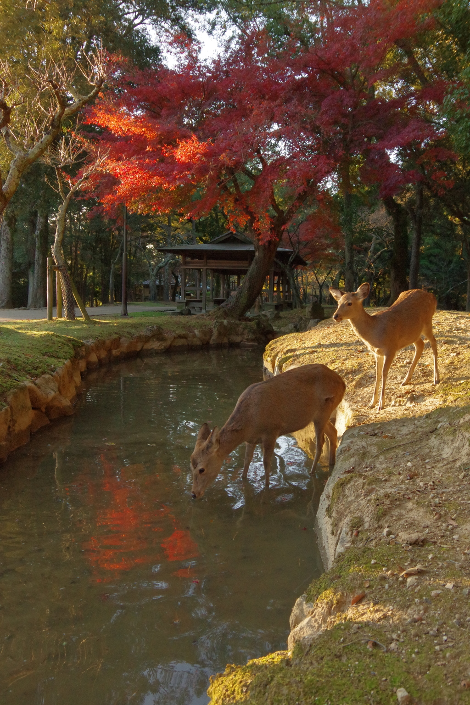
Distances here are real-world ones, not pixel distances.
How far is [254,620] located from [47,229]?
89.9 ft

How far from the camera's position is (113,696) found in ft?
9.83

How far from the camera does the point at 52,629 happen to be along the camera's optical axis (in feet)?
11.7

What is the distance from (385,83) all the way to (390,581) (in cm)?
2094

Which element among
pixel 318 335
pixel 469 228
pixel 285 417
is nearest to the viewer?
pixel 285 417

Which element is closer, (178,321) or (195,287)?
(178,321)

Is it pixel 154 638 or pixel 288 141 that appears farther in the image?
pixel 288 141

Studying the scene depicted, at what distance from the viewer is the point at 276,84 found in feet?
54.1

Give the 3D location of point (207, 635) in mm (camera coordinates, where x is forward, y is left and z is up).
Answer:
(3498, 187, -1934)

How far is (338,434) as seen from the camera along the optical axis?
7.12m

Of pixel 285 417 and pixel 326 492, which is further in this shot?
pixel 285 417

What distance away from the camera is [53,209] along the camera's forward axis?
28375 mm

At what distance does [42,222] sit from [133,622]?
25913 millimetres

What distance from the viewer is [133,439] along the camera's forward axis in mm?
8156

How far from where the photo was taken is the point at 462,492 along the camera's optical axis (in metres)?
3.88

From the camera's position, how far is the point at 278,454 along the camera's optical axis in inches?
295

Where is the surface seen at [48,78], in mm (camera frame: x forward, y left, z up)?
(13164, 4787, 7053)

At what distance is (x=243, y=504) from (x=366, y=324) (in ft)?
9.05

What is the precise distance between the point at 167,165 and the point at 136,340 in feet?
19.4

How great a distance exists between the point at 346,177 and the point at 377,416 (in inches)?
532

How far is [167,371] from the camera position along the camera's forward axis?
14.9 meters

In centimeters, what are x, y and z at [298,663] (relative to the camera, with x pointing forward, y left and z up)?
(239, -29, -145)

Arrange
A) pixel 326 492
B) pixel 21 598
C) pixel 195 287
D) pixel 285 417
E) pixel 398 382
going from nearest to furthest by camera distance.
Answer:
pixel 21 598
pixel 326 492
pixel 285 417
pixel 398 382
pixel 195 287
